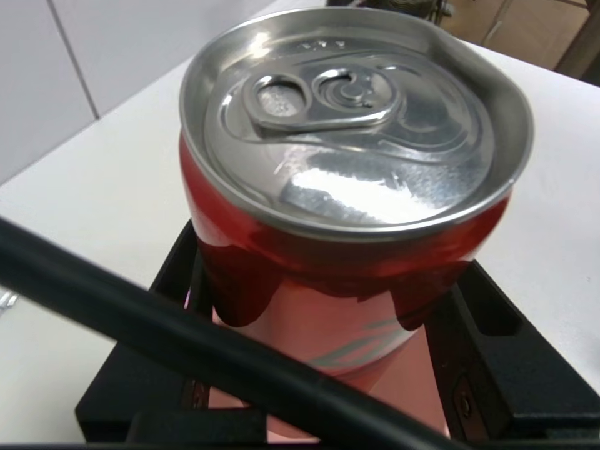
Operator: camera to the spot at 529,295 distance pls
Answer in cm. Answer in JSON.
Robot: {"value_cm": 32.3}
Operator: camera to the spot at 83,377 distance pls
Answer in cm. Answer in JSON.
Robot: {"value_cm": 26.3}
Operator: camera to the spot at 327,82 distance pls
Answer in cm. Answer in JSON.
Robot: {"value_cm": 9.6}
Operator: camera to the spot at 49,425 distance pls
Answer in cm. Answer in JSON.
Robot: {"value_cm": 24.4}
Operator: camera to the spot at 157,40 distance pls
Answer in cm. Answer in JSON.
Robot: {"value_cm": 43.1}
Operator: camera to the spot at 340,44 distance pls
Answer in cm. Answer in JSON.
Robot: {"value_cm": 10.5}
